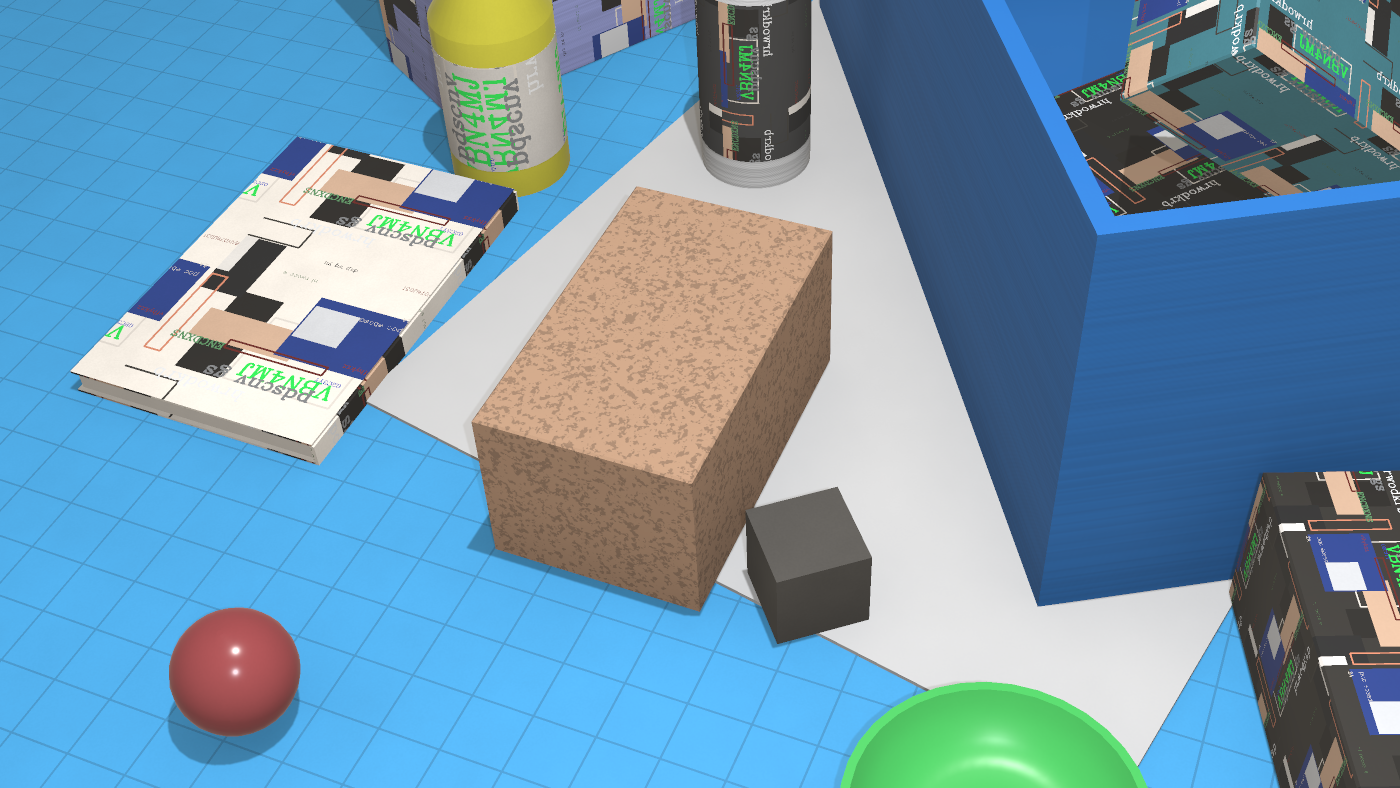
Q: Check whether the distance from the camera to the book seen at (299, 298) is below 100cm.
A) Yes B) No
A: A
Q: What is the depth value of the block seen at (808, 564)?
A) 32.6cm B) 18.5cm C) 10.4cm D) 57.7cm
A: D
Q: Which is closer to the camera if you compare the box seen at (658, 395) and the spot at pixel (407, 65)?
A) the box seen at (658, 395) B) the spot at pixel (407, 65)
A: A
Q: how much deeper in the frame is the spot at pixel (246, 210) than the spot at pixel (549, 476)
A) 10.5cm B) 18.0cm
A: B
